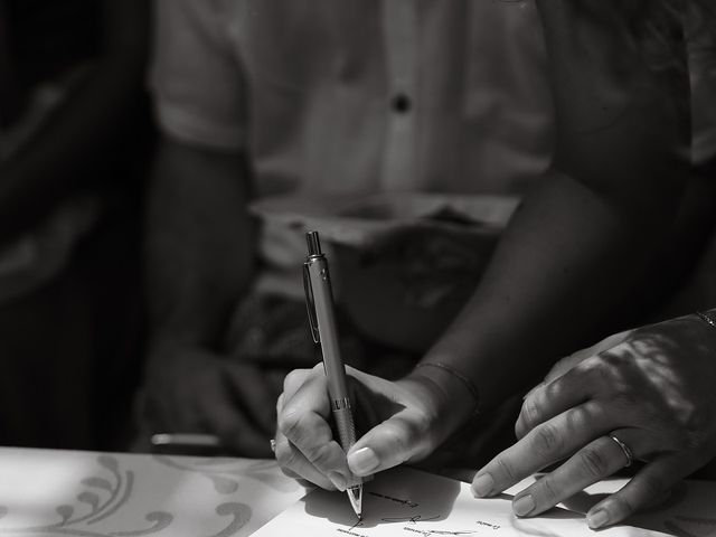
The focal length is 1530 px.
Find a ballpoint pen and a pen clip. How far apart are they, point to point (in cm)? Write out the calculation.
Ballpoint pen: at (330, 350), depth ≈ 73.5 cm
Pen clip: at (310, 304), depth ≈ 74.5 cm
Gap in the image plane ≈ 2.4 cm
Depth gap = 74.5 - 73.5 = 1.0 cm
Straight-line distance = √(gap in the image plane² + depth gap²) = √(2.4² + 1.0²) = 2.6 cm
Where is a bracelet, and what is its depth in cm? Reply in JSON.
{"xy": [459, 377], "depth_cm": 80.2}
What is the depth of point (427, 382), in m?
0.790
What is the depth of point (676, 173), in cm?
82.4
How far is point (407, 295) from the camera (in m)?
0.940
